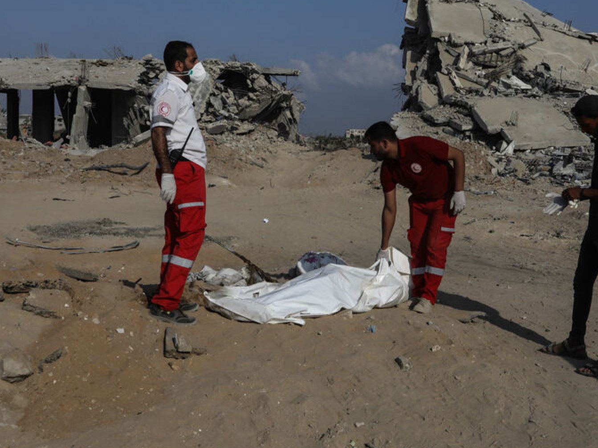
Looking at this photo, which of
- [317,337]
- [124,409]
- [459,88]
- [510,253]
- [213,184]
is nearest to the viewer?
[124,409]

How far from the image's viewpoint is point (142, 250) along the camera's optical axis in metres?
7.15

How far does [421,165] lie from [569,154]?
11.6 m

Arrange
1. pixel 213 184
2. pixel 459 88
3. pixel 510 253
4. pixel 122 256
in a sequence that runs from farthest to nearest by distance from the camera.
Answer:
pixel 459 88
pixel 213 184
pixel 510 253
pixel 122 256

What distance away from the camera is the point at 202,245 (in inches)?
285

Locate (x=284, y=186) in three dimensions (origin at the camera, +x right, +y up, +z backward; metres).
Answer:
(-0.30, 0.81, -15.04)

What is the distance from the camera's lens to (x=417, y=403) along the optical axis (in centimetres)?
362

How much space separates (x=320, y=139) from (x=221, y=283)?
22.8 metres

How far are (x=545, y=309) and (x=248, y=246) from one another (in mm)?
3648

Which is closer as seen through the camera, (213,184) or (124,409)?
(124,409)

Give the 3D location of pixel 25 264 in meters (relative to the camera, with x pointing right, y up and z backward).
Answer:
(-2.40, -0.35, -6.33)

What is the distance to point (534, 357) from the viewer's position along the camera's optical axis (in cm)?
428

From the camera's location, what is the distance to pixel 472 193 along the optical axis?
12.7m

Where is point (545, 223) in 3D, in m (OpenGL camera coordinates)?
(3.57, 0.01, -9.87)

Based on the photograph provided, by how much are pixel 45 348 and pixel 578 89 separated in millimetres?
17583

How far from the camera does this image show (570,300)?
573cm

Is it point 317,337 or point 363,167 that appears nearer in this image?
point 317,337

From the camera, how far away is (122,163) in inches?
603

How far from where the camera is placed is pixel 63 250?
7.04 metres

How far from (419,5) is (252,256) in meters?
17.2

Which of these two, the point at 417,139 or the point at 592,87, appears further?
the point at 592,87

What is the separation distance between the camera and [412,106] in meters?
19.3

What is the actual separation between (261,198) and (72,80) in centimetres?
835
